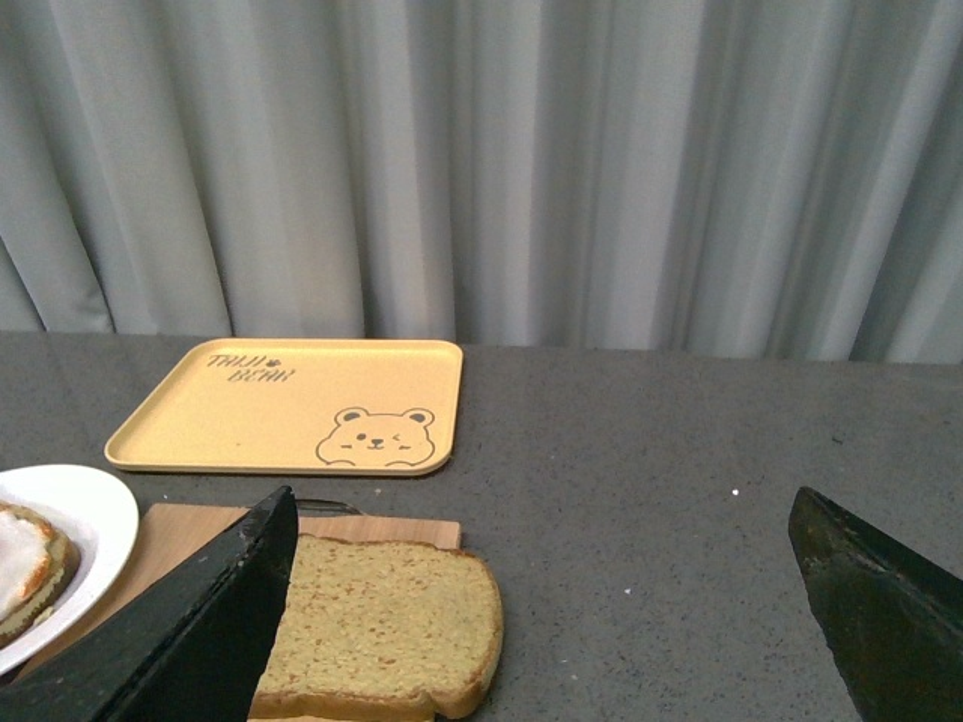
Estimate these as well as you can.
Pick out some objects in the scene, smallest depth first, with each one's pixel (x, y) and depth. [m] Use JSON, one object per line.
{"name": "brown bread slice", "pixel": [385, 630], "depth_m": 0.349}
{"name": "round bread with cream", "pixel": [38, 561], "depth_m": 0.391}
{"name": "brown bread slice", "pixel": [56, 569], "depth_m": 0.395}
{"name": "brown wooden cutting board", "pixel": [167, 533], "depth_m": 0.440}
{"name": "white plate", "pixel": [92, 506], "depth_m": 0.450}
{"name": "yellow bear tray", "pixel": [230, 405], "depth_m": 0.606}
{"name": "gray curtain", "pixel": [735, 178], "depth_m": 0.639}

